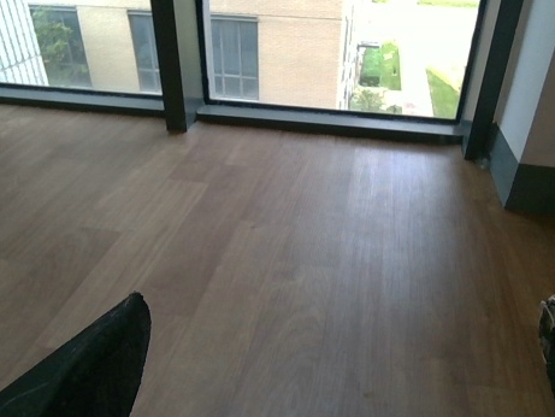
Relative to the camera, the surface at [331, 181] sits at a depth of 1.149 m.
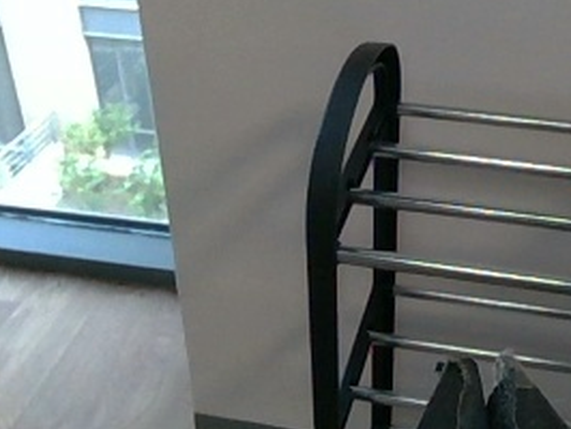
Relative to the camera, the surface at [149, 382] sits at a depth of 1.057 m.
